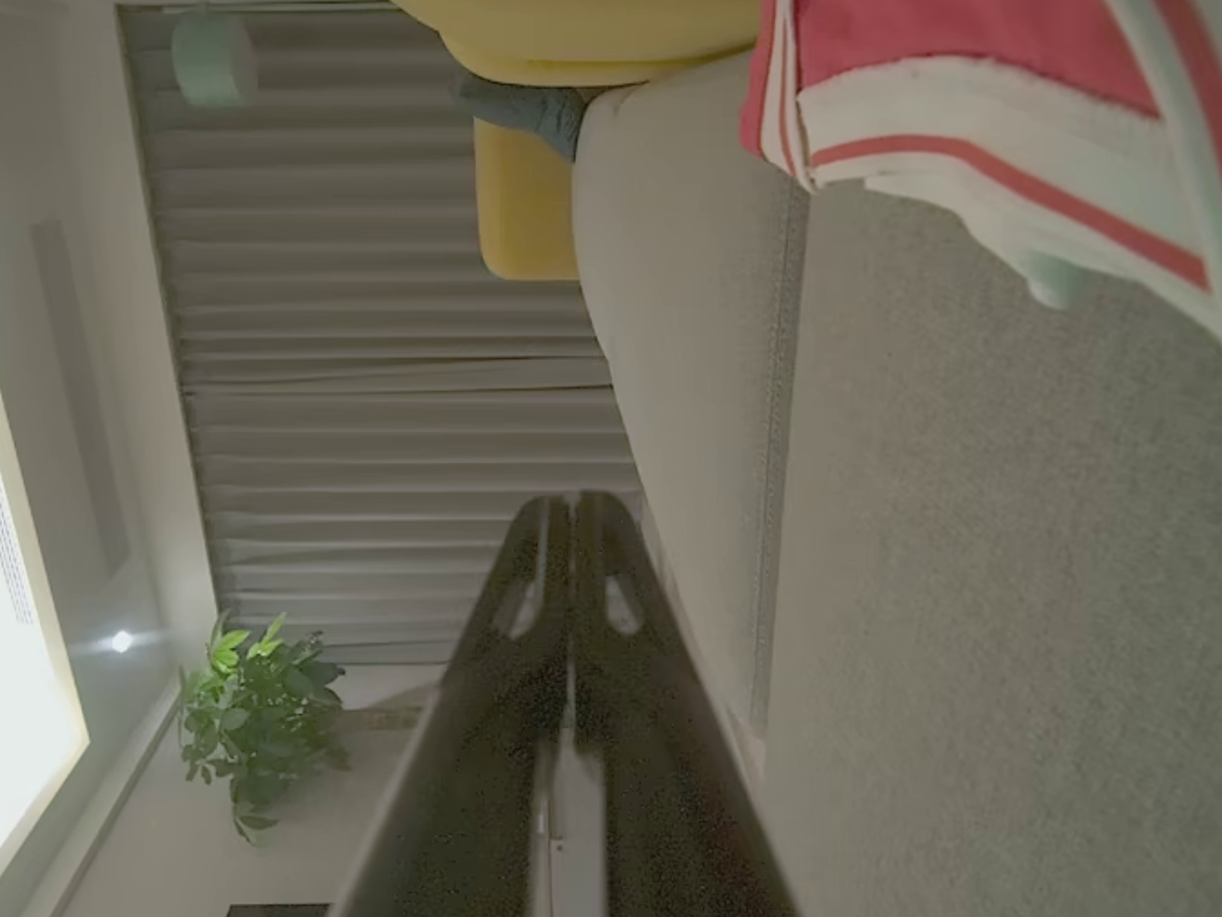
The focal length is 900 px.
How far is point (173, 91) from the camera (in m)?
3.489
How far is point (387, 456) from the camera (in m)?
4.038
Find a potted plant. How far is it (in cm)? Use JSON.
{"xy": [260, 709], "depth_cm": 350.8}
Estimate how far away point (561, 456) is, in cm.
406.0
